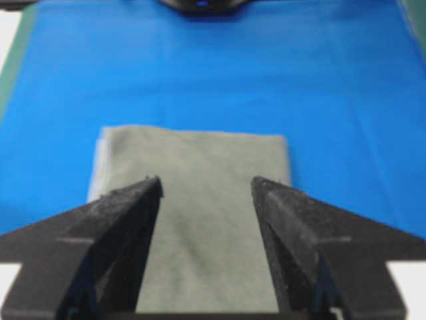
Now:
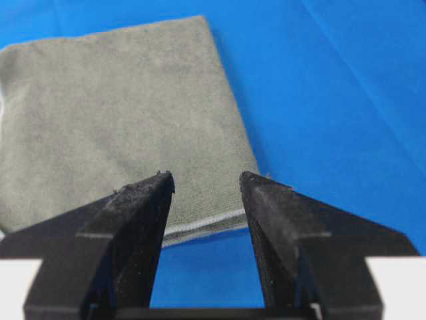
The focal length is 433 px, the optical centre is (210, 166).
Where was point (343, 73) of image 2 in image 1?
[387, 217]
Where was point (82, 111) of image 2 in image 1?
[170, 196]
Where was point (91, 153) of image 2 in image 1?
[170, 234]
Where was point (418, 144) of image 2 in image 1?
out of view
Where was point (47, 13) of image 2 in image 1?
[156, 97]
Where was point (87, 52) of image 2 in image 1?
[184, 145]
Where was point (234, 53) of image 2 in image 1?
[301, 174]
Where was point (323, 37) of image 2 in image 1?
[377, 179]
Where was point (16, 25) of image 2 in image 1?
[130, 102]
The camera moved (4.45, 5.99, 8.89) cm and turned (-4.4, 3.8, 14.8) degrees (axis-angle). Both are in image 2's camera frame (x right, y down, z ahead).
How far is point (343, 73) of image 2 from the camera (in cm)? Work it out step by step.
Match in image 1: (387, 217)
Lens distortion: small
Without the rotation = (387, 217) rotated by (4.4, -3.8, -14.8) degrees = (357, 141)
Parallax in y = 141 - 73 = 68 px
Pixels from centre = 141 - 166 = -25 px
Depth = (focal length × move down - pixels from centre × move ahead) / parallax = (433 × 5.99 - (-25) × 8.89) / 68 = (2593.67 - (-222.25)) / 68 = 2815.92 / 68 = 41.4 cm
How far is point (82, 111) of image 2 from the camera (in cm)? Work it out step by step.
Match in image 1: (170, 196)
Lens distortion: small
Without the rotation = (170, 196) rotated by (4.4, -3.8, -14.8) degrees = (146, 176)
Parallax in y = 176 - 111 = 65 px
Pixels from centre = 176 - 166 = 10 px
Depth = (focal length × move down - pixels from centre × move ahead) / parallax = (433 × 5.99 - 10 × 8.89) / 65 = (2593.67 - 88.9) / 65 = 2504.77 / 65 = 38.5 cm
